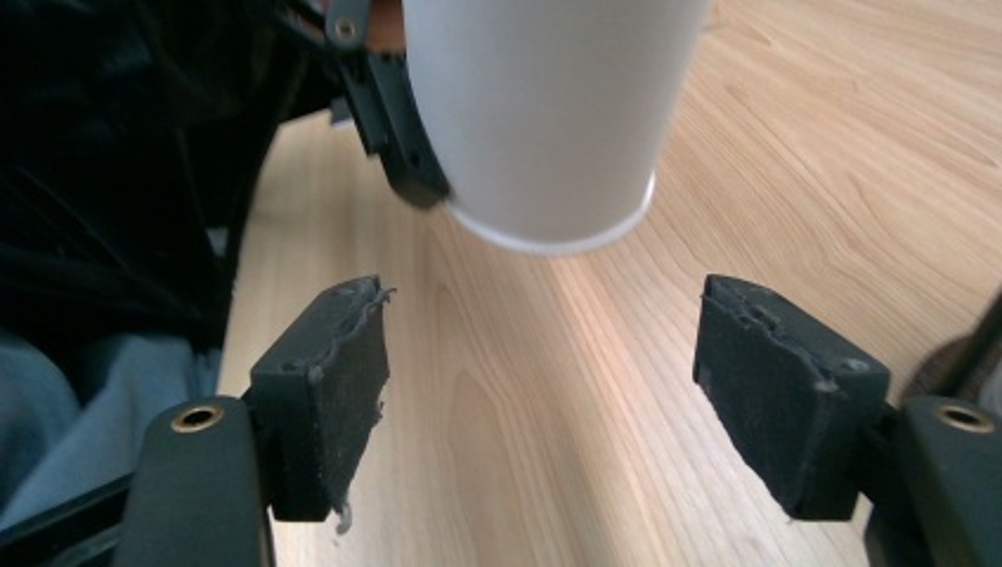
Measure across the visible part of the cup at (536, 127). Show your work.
Real span ≈ 5.6 cm
Edge pixels: (426, 127), (665, 127)
Span in pixels = 665 − 426 = 239 px
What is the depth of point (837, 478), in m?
0.068
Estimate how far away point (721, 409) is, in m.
0.091
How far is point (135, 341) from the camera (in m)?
0.290
